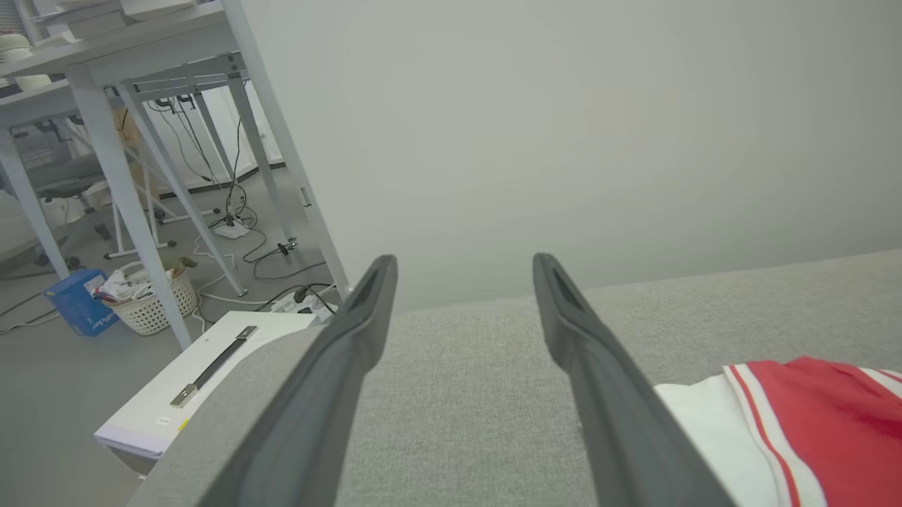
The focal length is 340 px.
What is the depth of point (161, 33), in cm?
57.0
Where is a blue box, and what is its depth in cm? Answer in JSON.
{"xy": [89, 317], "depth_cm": 111.7}
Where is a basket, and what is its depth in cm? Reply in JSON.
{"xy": [142, 314], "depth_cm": 105.0}
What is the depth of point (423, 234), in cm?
59.1
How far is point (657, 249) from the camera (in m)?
0.557
